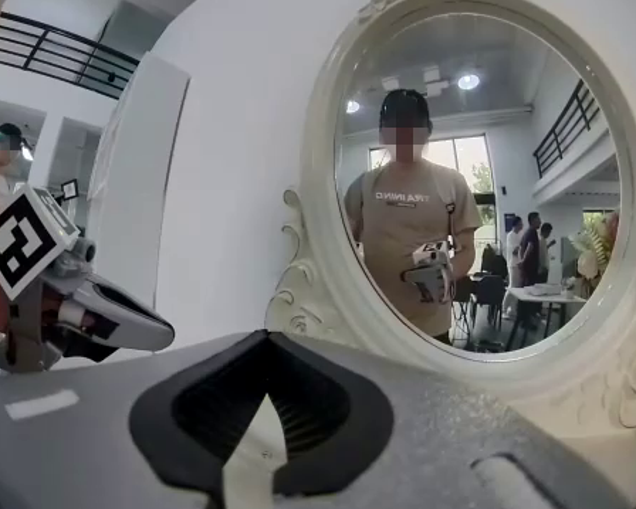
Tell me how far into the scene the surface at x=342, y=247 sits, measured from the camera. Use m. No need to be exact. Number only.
0.31
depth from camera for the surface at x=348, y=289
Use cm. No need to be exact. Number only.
29
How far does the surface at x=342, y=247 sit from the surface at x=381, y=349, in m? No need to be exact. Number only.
0.14
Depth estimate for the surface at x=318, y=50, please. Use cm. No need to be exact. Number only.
35
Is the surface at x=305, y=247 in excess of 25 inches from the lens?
no
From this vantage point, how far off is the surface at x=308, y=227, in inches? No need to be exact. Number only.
13
